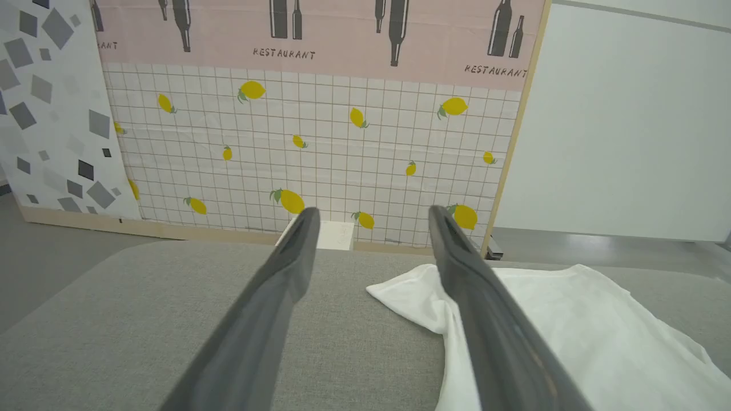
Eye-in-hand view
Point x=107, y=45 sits 0.79m from the camera.
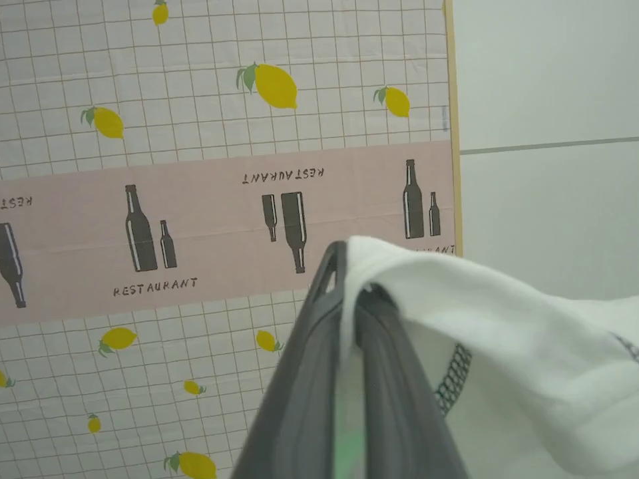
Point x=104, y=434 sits 0.78m from the camera.
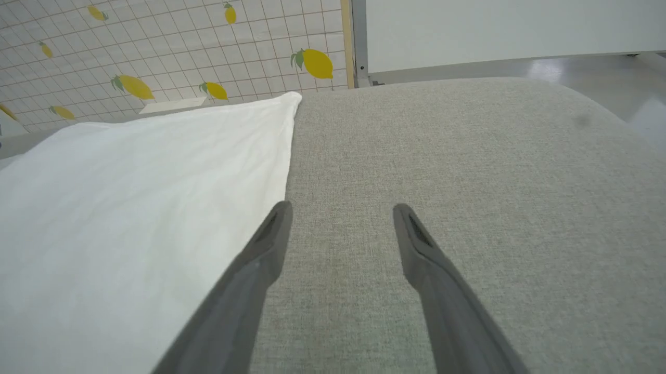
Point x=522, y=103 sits 0.25m from the camera.
